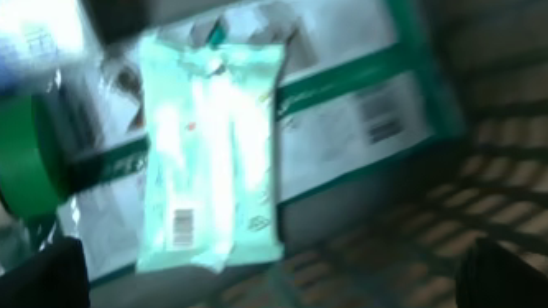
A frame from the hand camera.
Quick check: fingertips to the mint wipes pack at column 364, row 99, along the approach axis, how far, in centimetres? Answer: Ignoring sideways offset, the mint wipes pack at column 364, row 99 is ahead of the fingertips along the gripper's axis by 24.3 cm.
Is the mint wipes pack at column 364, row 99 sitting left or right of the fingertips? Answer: Relative to the end effector, the mint wipes pack at column 364, row 99 falls on the right.
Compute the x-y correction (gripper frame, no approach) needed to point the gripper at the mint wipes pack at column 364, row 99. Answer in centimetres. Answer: Aligning the claw with the mint wipes pack at column 364, row 99 in the gripper frame takes 6.2 cm right and 9.8 cm down.
